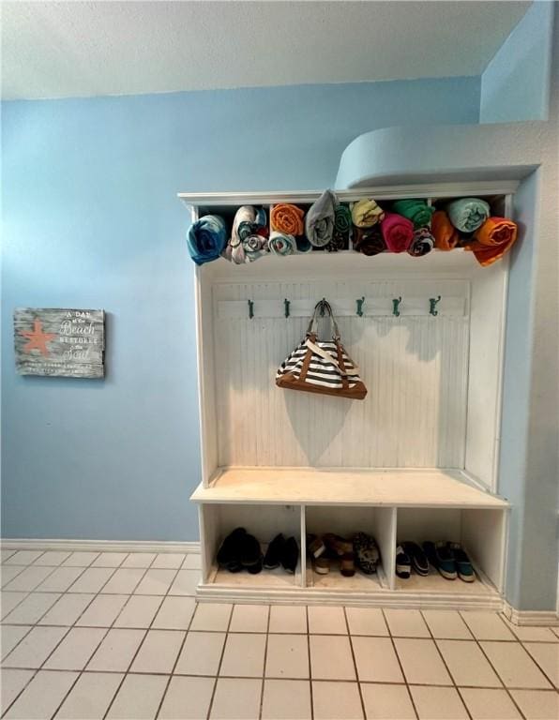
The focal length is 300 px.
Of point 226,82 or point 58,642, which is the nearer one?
point 58,642

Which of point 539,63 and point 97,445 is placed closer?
point 539,63

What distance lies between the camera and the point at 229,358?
162 cm

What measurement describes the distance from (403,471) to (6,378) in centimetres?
224

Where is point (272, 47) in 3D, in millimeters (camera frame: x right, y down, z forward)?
(-30, -1354, 1318)

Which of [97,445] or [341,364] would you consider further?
[97,445]

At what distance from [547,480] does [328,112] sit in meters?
1.92

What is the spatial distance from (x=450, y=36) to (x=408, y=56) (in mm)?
165

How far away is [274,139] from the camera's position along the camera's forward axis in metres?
1.53

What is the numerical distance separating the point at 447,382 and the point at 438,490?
1.75 feet

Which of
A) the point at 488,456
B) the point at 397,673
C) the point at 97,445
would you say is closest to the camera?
the point at 397,673

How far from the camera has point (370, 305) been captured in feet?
5.11

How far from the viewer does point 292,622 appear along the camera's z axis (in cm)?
125

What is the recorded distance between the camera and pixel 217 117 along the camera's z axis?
1.54m

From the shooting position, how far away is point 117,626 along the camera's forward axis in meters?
1.24

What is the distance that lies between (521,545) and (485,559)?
247 mm

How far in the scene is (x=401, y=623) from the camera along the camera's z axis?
4.08 ft

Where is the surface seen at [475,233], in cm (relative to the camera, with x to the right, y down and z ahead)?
(80, -52, 124)

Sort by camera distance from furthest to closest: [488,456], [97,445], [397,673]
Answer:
[97,445] → [488,456] → [397,673]

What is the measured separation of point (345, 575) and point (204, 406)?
1.02m

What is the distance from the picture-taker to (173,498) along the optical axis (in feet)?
5.54

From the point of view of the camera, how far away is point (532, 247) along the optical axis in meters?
1.17

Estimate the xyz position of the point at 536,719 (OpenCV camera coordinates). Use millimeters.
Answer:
(775, 1087, 921)
